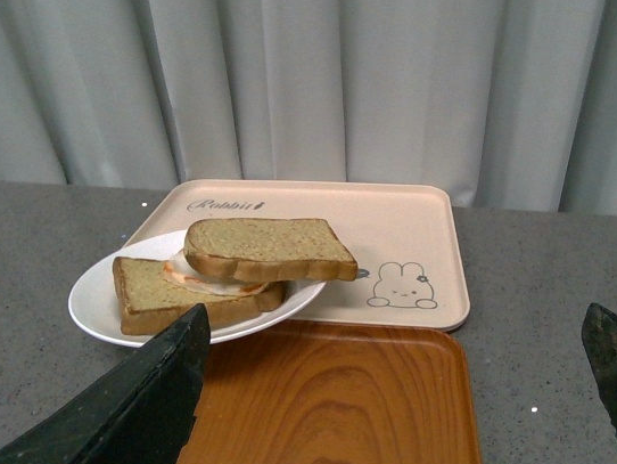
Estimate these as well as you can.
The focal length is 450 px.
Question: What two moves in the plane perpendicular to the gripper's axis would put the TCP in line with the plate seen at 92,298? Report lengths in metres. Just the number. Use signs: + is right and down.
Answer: (-0.236, 0.194)

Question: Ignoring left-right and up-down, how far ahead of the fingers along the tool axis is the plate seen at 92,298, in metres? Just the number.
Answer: 0.229

